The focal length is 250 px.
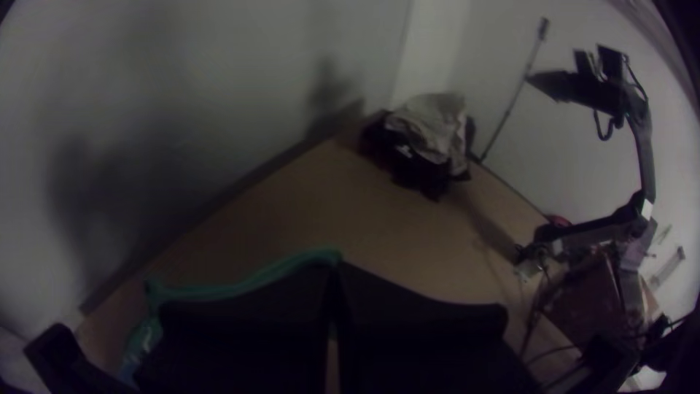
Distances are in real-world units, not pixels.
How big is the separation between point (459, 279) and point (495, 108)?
45.30 inches

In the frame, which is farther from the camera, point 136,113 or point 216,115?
point 216,115

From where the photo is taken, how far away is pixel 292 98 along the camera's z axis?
0.700 metres

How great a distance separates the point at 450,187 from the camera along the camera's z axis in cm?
67.4

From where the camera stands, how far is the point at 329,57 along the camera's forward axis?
696 millimetres

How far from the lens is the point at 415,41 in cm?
99.3

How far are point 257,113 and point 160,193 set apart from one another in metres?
0.334

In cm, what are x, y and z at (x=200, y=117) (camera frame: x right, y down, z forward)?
(-30.6, -19.6, 50.2)

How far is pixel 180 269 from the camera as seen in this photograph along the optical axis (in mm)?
454

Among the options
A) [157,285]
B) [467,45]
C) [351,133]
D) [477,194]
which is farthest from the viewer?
[467,45]

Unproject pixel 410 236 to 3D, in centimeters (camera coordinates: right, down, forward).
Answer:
(18.0, 8.1, 56.0)

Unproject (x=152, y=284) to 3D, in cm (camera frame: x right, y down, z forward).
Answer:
(-38.8, 17.7, 41.9)

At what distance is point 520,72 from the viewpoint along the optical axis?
90.7 centimetres

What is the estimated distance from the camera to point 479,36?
1.051m

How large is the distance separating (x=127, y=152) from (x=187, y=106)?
6.69 inches

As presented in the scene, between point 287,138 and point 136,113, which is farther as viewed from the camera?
point 287,138

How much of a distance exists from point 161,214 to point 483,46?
169.3 cm

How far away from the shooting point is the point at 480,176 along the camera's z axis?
0.720 metres

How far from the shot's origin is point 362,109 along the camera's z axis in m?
1.036

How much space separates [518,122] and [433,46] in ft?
2.109

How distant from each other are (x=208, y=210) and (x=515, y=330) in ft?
2.931

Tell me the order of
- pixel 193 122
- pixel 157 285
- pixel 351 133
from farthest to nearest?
1. pixel 351 133
2. pixel 193 122
3. pixel 157 285
